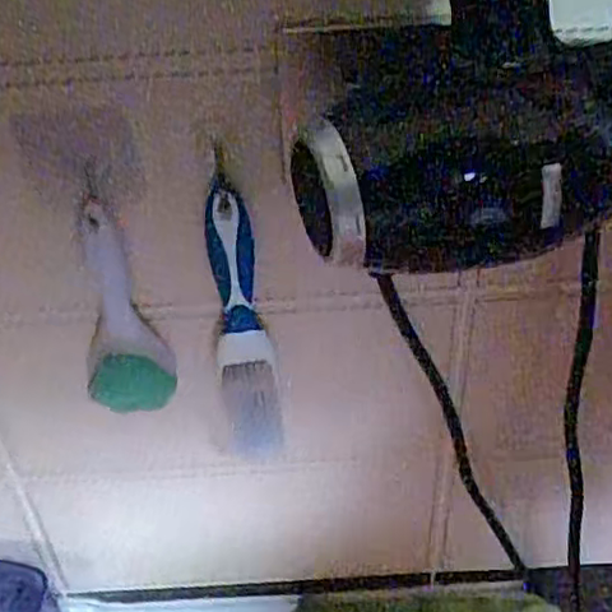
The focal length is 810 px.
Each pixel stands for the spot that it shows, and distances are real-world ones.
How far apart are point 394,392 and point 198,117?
0.749ft

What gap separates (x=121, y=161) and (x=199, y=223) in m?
0.055

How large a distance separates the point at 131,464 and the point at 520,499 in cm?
28.9

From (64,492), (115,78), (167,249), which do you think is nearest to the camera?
(115,78)

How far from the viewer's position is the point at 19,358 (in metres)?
0.499

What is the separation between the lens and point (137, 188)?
41.4 centimetres

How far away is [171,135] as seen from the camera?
40.0 centimetres

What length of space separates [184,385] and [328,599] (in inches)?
10.74

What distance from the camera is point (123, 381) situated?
48.2 cm

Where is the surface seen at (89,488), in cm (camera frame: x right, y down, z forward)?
(-15.7, 13.3, 59.0)

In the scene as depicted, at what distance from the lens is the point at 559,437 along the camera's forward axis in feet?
1.898

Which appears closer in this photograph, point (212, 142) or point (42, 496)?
point (212, 142)

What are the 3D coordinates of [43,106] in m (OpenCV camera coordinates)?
(-0.126, -0.096, 0.381)

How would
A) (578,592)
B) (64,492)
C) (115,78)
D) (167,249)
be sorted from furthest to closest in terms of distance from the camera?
(578,592) → (64,492) → (167,249) → (115,78)

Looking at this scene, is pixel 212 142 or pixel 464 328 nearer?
pixel 212 142

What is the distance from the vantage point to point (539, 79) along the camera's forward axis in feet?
1.051

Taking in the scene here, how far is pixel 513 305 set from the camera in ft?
1.623

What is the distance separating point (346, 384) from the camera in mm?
522

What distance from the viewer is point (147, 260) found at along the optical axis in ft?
1.457

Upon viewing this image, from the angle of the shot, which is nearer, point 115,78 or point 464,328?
point 115,78

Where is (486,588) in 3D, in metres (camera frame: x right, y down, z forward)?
(0.150, 0.235, 0.685)

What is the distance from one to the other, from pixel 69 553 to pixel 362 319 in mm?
323

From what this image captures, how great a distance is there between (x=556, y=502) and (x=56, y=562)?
0.389 m
